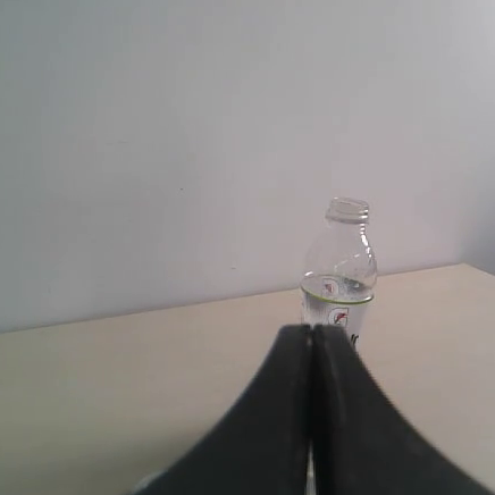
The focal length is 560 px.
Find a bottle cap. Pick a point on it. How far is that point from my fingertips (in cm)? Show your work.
Where the fingertips would meet: at (318, 366), depth ≈ 12.0 cm
Bottle cap: at (344, 209), depth ≈ 50.2 cm
Forward = object depth − fingertip depth = 50.2 − 12.0 = 38.2 cm
Right of the fingertips ≈ 2.9 cm
Down from the fingertips ≈ -3.9 cm
Distance = √(forward² + right² + down²) = √(38.2² + 2.9² + (-3.9)²) = 38.5 cm
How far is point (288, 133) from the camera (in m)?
0.767
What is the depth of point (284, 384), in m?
0.090
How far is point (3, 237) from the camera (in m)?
0.603
